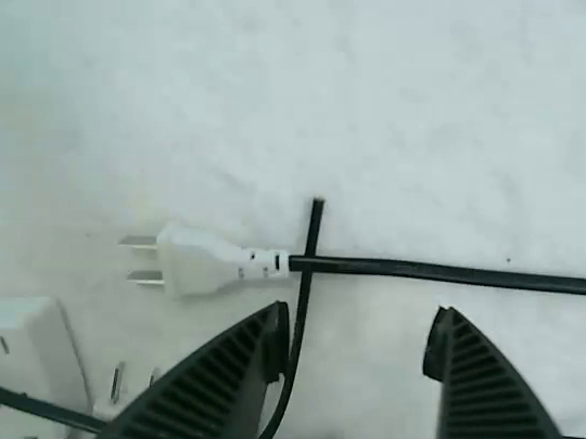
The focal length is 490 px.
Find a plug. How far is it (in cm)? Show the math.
Position in the image: (198, 262)
Edges: (202, 230), (210, 293)
Apparent span = sqrt((210 - 202)**2 + (293 - 230)**2) = 64 px
Actual span ~ 2.1 cm
Distance from the camera = focal length * actual span / apparent span = 490 * 2.1 / 64 = 16.1 cm
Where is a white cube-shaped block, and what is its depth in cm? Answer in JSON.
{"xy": [17, 341], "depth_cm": 16.0}
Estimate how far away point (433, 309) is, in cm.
15.5
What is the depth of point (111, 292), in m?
0.171
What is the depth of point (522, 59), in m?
0.123
